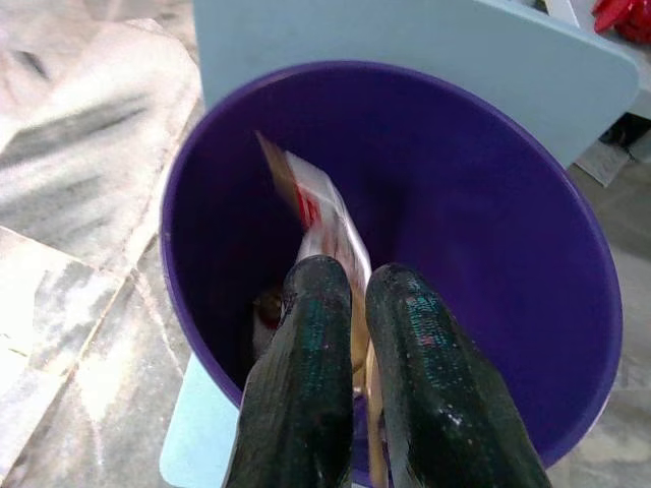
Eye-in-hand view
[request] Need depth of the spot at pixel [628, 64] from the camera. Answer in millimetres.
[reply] 325 millimetres
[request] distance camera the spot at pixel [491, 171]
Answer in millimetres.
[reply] 332 millimetres
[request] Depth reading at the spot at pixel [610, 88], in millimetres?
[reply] 338 millimetres
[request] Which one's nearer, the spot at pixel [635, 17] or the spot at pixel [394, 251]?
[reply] The spot at pixel [394, 251]
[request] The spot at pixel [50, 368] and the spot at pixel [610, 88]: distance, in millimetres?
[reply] 838 millimetres
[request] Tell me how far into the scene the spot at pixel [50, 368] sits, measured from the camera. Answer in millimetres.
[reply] 676 millimetres
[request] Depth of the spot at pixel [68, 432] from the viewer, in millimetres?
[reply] 638 millimetres
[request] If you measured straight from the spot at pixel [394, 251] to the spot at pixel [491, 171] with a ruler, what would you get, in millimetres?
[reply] 152 millimetres
